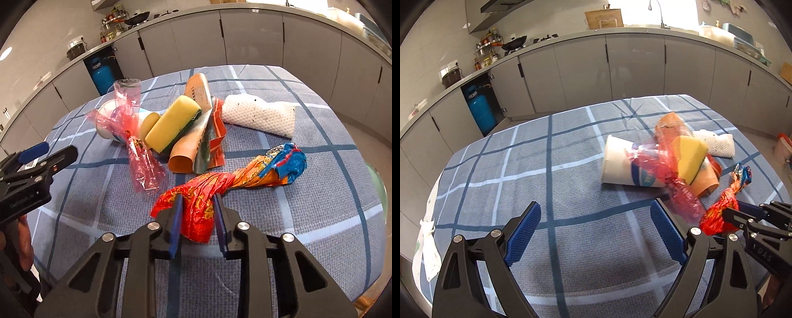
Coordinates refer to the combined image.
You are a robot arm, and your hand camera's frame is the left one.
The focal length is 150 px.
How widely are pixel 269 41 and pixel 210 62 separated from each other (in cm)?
50.7

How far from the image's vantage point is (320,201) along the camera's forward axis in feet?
0.37

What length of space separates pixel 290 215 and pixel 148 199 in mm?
146

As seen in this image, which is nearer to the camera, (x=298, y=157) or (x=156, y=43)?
(x=298, y=157)

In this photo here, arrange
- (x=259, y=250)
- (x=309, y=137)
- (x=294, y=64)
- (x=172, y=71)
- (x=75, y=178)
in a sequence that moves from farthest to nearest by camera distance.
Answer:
1. (x=172, y=71)
2. (x=294, y=64)
3. (x=75, y=178)
4. (x=309, y=137)
5. (x=259, y=250)

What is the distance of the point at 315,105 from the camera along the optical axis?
0.20 m

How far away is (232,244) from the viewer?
0.07 meters

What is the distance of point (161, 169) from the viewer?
0.531 ft

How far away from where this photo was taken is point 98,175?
19.2 cm

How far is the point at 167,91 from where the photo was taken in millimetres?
297

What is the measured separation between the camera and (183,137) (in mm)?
156

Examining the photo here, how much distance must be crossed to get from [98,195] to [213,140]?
0.532 feet

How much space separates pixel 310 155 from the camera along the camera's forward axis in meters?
0.15

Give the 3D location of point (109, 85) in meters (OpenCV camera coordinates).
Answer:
(-1.042, -0.906, 1.431)

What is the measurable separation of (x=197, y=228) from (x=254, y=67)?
409mm

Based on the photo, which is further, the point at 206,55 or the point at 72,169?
the point at 206,55

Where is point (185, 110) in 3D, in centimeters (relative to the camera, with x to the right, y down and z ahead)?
(-1.2, -5.2, 15.0)
